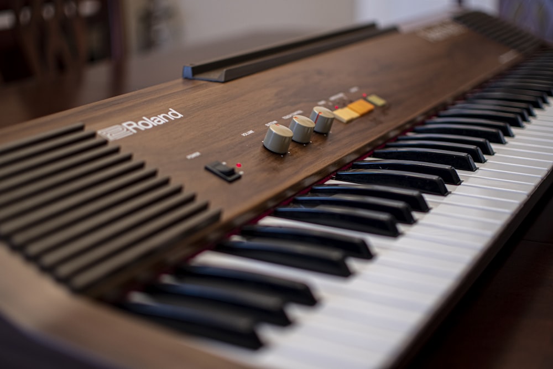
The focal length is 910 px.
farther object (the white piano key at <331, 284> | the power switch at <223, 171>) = power switch
